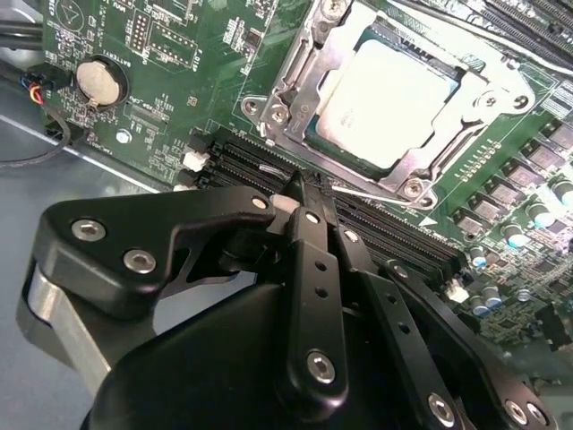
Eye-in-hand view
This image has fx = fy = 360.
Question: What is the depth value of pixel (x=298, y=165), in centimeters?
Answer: 17.1 cm

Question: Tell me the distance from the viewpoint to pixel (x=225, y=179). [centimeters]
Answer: 18.0 cm

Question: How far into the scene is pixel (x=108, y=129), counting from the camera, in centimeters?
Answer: 17.8 cm

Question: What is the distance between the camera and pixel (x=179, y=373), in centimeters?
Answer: 5.8 cm

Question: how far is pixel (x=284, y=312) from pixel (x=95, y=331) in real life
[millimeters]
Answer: 36 mm

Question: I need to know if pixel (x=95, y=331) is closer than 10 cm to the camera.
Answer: Yes

